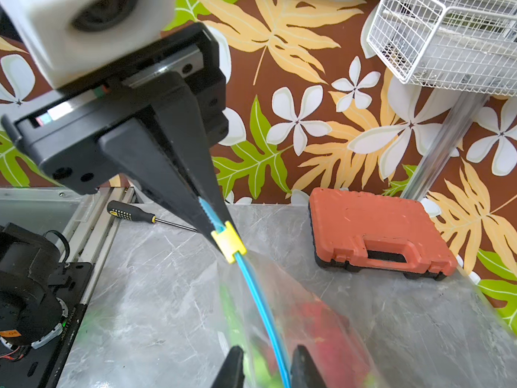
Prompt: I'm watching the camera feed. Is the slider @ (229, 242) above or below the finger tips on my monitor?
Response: Above.

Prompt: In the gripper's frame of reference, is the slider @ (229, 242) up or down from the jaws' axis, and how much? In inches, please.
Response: Up by 0.9 in.

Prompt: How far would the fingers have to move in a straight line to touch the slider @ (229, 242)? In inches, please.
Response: 2.1 in.

